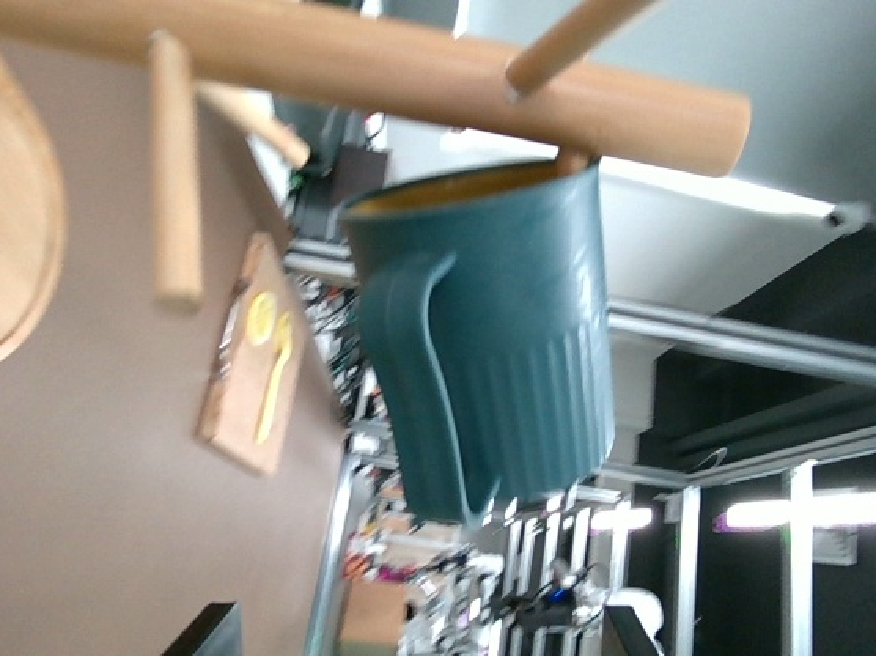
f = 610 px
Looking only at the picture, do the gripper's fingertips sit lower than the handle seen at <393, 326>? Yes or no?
yes
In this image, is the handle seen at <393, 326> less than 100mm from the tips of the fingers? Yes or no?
yes
